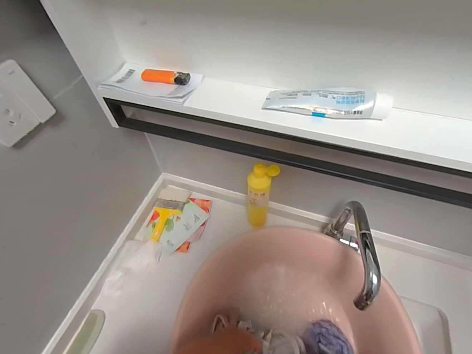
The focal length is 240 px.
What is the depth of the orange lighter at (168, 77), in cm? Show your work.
Endpoints: (141, 74), (190, 79)
Actual size ~ 8.4 cm
Size in pixels = sqrt((190 - 141)**2 + (79 - 74)**2) = 49 px
Depth = focal length * actual size / size in pixels = 240 * 8.4 / 49 = 41.1 cm
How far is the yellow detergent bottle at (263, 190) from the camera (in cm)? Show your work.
Endpoints: (272, 164), (254, 228)
Actual size ~ 16.2 cm
Size in pixels = sqrt((272 - 254)**2 + (228 - 164)**2) = 66 px
Depth = focal length * actual size / size in pixels = 240 * 16.2 / 66 = 58.9 cm
